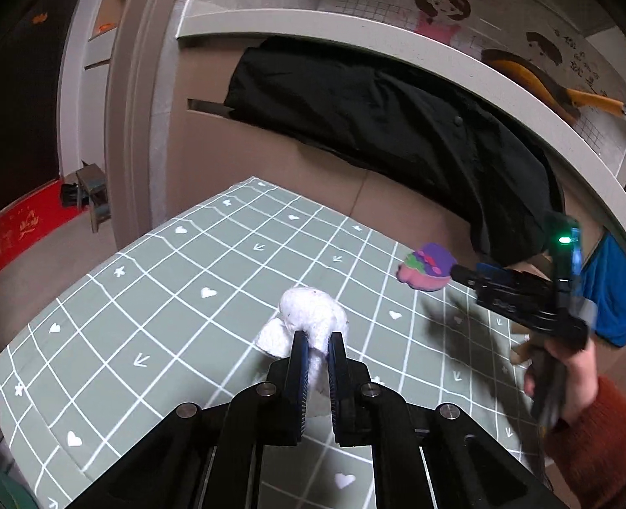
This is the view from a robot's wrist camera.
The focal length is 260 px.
Could you tell me how far apart point (153, 381) and point (211, 225) really are? Report lengths in centimeters. Roughly is fine. Don't use digits. -> Twenty-two centimetres
camera to point (153, 381) distance pls
Report lengths in centimeters. Roughly is fine. Don't use digits. -> Sixteen centimetres
Given point (337, 424) and point (341, 90), return the one closer to the camera. -> Point (337, 424)
Tell me how far into the scene point (211, 225) sits, measured from the camera. Report lengths in centimeters. Roughly is fine. Don't use digits. -> Thirty-three centimetres
Compute the depth of point (115, 280) in camera coordinates. Report lengths in centimeters. Roughly is fine. Don't use digits. -> Twenty-one centimetres
Next: depth of point (430, 249) minus depth of point (174, 223). Report lengths in centimeters. Roughly is fine. Don't use digits. -> Six centimetres
